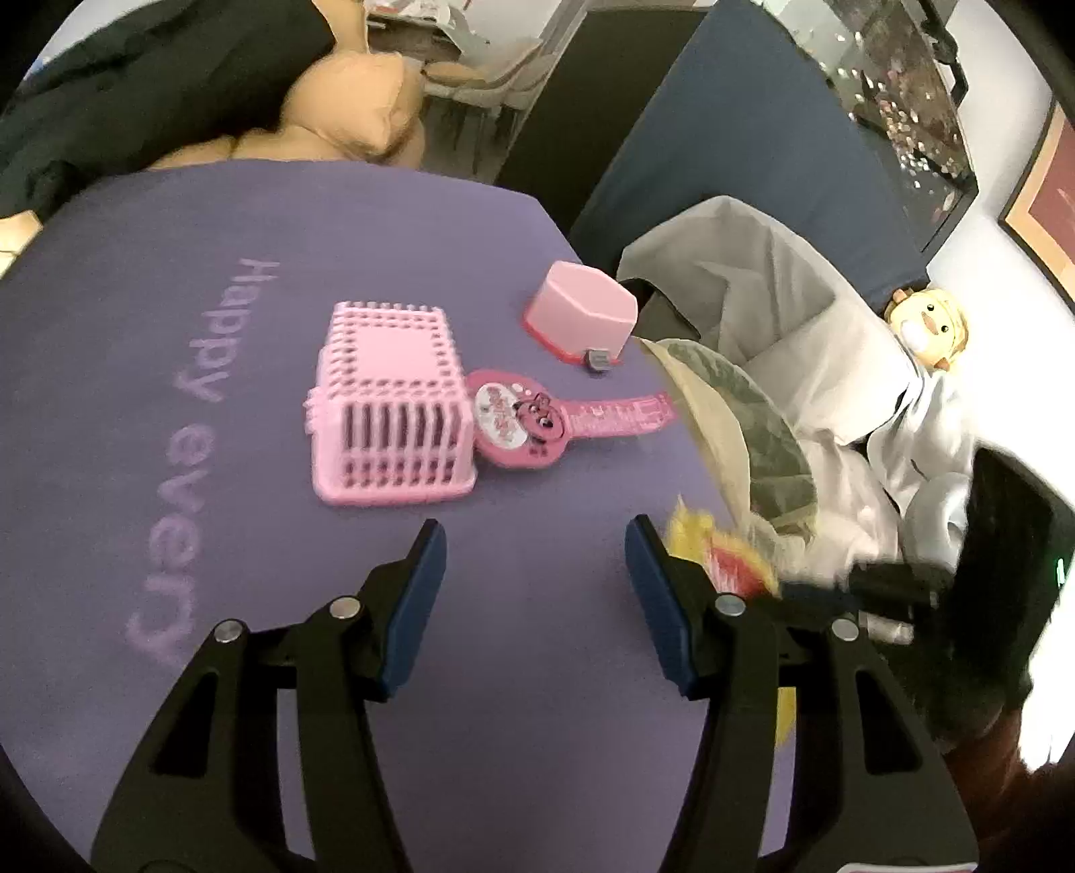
Query: Which way must the pink lattice basket at (387, 410) move to reach the smooth pink faceted box at (582, 313), left or right? Answer in JSON.
Result: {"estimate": "right"}
Query: Hey, quick question: would the smooth pink faceted box at (582, 313) be narrow enough for the gripper if the fingers open to 2 centimetres? Answer in JSON.
Result: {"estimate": false}
Query: depth check: moving the pink lattice basket at (387, 410) to the smooth pink faceted box at (582, 313), does it go closer to the camera or farther from it? Answer in JSON.
Result: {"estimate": "farther"}
